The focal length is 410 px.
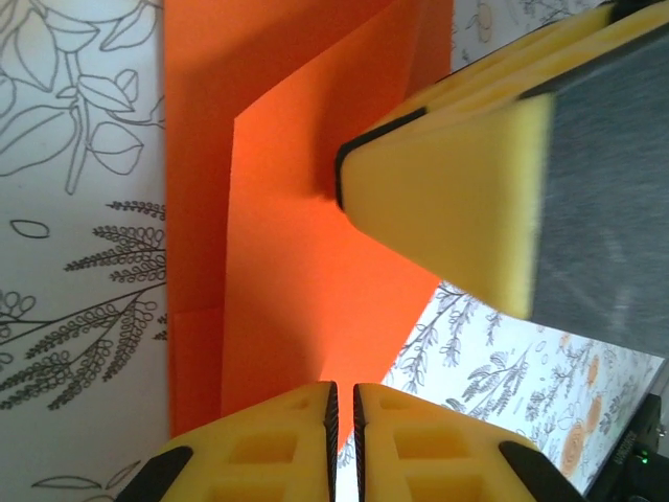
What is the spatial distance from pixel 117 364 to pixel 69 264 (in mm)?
22

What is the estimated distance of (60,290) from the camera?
0.074 m

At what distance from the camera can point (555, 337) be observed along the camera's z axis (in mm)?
230

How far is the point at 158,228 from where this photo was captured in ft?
0.275

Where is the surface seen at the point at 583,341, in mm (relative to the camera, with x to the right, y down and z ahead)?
(161, 59, 264)

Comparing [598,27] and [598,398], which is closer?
[598,27]

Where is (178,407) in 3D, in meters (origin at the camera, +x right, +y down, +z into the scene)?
(-0.036, 0.035, 0.090)

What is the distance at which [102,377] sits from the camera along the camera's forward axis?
80 millimetres

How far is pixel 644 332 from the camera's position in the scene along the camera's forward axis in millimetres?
67

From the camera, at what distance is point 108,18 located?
0.244 feet

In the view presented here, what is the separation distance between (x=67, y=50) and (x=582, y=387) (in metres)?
0.319

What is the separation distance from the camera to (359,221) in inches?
3.24

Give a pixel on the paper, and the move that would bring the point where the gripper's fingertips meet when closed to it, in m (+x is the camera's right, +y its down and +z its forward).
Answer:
[282, 261], offset (-0.015, -0.032, 0.006)

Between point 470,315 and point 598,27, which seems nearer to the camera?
point 598,27

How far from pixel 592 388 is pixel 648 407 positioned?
0.169 m

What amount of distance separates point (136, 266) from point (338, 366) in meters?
0.063

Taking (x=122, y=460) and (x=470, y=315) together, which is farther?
(x=470, y=315)

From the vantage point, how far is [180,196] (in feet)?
0.282
